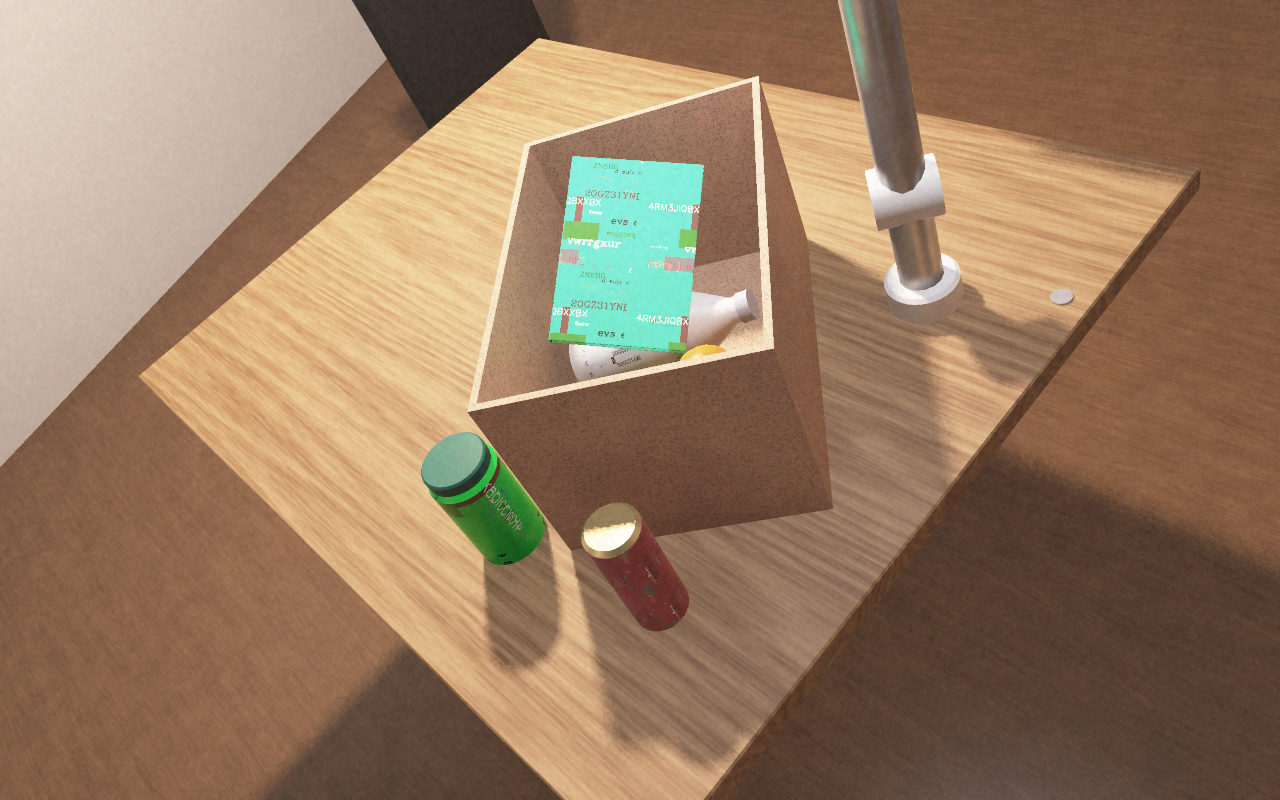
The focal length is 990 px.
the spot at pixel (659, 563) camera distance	82 cm
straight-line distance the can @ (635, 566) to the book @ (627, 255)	31 cm
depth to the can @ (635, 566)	80 cm
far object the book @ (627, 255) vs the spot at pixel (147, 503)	the spot at pixel (147, 503)
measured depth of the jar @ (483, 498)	91 cm
